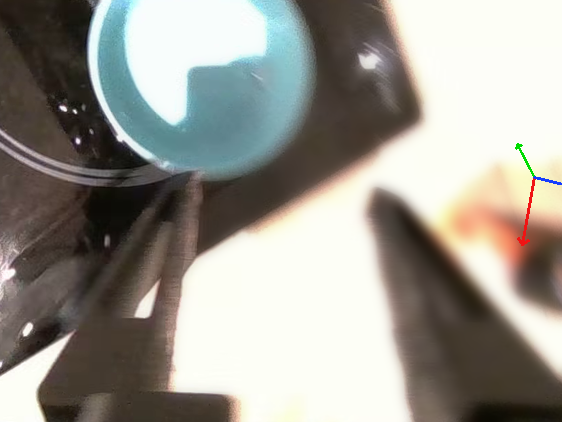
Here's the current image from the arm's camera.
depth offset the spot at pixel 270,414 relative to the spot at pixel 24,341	3.0 inches
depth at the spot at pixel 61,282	11.3 inches
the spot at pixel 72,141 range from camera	10.7 inches
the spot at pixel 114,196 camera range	11.3 inches
